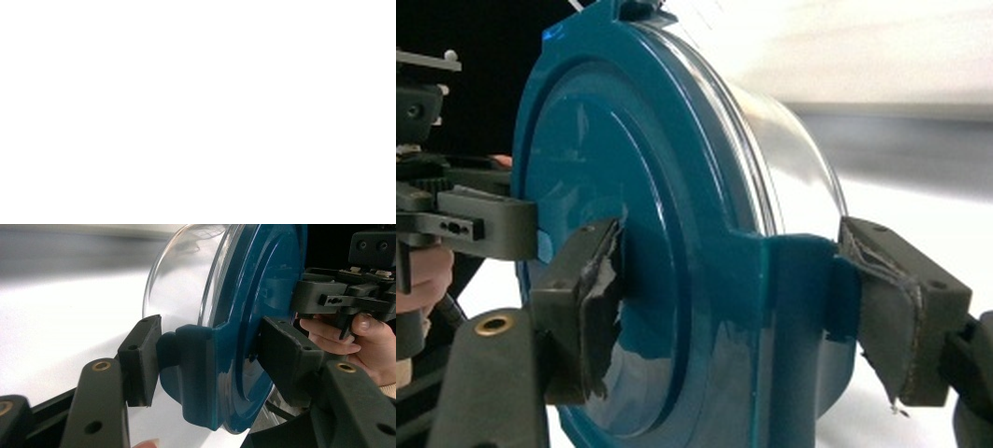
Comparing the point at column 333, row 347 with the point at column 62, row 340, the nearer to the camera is the point at column 62, row 340.
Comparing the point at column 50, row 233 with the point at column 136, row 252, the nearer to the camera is the point at column 50, row 233.
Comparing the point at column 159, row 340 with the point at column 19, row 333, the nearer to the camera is the point at column 159, row 340.
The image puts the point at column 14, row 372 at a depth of 135 millimetres.
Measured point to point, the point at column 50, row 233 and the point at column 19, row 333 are 100 millimetres apart.
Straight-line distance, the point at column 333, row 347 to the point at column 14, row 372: 281 millimetres.
